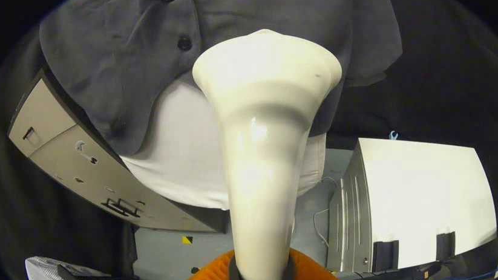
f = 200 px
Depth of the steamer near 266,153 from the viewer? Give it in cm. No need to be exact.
11 cm or so.
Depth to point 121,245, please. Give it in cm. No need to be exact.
Roughly 94 cm.
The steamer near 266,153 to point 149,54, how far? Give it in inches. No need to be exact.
Straight line: 7 in.
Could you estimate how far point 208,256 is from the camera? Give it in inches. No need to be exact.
That's 38 in.
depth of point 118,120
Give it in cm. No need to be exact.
Close to 24 cm.
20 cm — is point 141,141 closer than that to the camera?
no
